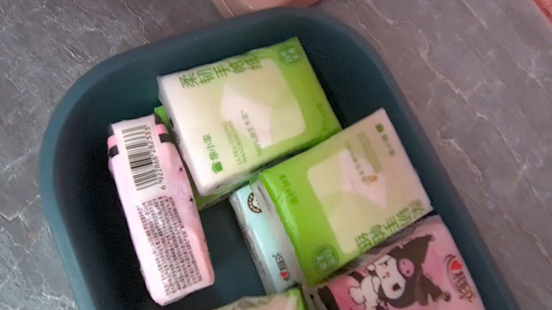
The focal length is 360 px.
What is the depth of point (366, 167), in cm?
17.0
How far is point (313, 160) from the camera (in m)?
0.165
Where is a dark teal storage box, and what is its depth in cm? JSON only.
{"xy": [113, 93], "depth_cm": 15.6}
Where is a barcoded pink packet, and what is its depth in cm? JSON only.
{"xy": [149, 174], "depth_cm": 15.1}
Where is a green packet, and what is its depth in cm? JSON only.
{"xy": [346, 194], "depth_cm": 16.5}
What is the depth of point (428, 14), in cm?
28.9
